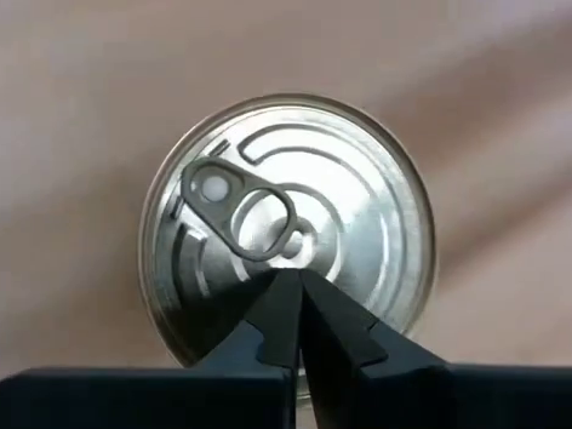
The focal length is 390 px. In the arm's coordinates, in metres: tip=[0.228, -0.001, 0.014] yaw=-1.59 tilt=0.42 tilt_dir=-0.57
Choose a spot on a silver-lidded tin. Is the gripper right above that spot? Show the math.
Silver-lidded tin: pixel (287, 230)
Going straight down, the gripper lands at: (274, 275)
Gap right in the image ~ 0.003 m
Gap up in the image ~ 0.016 m
Image right, in the arm's axes = (cos(yaw), sin(yaw)) = (cos(-1.59), sin(-1.59)) = (-0.019, -1.000)
Image up, in the arm's axes = (-sin(yaw), cos(yaw)) = (1.000, -0.019)
Move = gap right * image right + gap up * image up = 0.003 * (-0.019, -1.000) + 0.016 * (1.000, -0.019) = (0.016, -0.003) m
Target = tip + move = (0.228, -0.001) + (0.016, -0.003) = (0.244, -0.004) m
Distance to move = sqrt(0.016**2 + (-0.003)**2) = 0.016 m
Lined up (within 0.02 m)? 0.016 < 0.02, so yes
